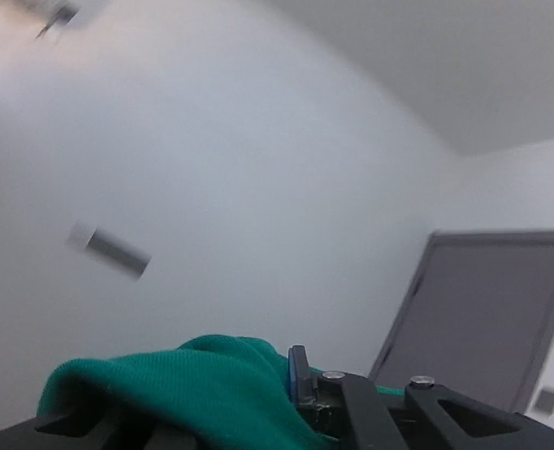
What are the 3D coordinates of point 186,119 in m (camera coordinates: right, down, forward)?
(-0.401, -0.477, 1.747)

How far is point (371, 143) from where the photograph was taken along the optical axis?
213.2cm

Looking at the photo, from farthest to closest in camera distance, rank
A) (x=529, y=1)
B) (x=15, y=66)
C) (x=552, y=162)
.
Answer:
(x=552, y=162) > (x=15, y=66) > (x=529, y=1)

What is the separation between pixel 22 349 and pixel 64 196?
661 mm

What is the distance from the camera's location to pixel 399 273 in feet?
7.084

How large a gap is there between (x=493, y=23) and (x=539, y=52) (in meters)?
0.238

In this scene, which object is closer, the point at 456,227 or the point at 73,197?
the point at 73,197

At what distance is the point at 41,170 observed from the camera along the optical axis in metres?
1.479

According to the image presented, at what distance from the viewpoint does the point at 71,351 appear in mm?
1473

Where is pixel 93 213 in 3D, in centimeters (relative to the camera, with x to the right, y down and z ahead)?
(-75.5, -6.3, 156.4)

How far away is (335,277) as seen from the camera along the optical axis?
1.994 m

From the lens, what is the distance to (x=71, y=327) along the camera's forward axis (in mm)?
1484

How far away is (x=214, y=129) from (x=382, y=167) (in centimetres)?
93.2

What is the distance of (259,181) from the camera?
186.4 cm

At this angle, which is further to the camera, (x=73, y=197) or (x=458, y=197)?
(x=458, y=197)

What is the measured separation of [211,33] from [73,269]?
1.255m

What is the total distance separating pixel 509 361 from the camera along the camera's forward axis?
1.400 m

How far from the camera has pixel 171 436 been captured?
0.069 m

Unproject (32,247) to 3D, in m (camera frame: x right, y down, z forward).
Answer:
(-0.998, 0.068, 1.447)

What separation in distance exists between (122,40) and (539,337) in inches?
86.70

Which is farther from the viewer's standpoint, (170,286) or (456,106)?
(456,106)

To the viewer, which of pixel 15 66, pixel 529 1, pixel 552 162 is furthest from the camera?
pixel 552 162

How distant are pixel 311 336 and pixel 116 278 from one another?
3.140ft
